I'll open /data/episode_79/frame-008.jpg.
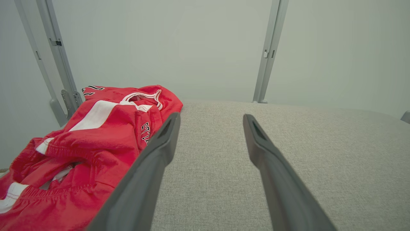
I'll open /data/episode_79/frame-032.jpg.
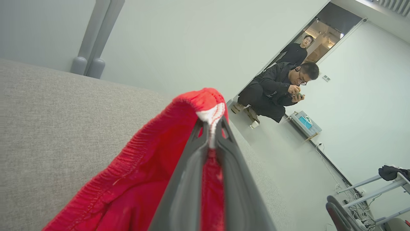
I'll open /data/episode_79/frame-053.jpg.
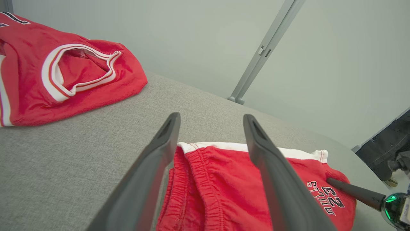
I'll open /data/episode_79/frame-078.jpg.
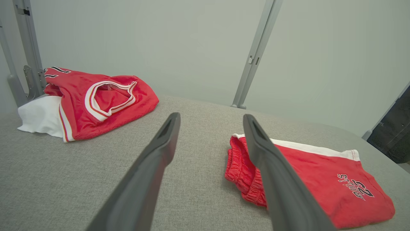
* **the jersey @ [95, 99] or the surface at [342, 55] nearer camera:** the jersey @ [95, 99]
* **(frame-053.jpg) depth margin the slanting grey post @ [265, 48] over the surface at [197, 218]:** 46.2 cm
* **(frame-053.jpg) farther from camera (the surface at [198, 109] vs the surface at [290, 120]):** the surface at [290, 120]
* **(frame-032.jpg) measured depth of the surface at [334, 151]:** 302.2 cm
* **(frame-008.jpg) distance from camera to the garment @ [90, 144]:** 20.5 cm
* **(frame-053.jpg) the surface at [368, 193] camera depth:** 23.4 cm
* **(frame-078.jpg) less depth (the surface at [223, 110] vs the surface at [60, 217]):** the surface at [60, 217]
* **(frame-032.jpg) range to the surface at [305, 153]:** 262.8 cm
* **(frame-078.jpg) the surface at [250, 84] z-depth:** 77.3 cm
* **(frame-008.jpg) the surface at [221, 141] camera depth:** 30.8 cm
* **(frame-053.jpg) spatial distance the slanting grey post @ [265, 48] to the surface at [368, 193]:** 54.4 cm
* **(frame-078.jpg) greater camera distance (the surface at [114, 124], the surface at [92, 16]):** the surface at [92, 16]
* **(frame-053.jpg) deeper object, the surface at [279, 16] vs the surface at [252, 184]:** the surface at [279, 16]
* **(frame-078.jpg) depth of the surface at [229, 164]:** 24.8 cm
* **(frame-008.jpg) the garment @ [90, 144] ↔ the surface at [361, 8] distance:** 103.4 cm
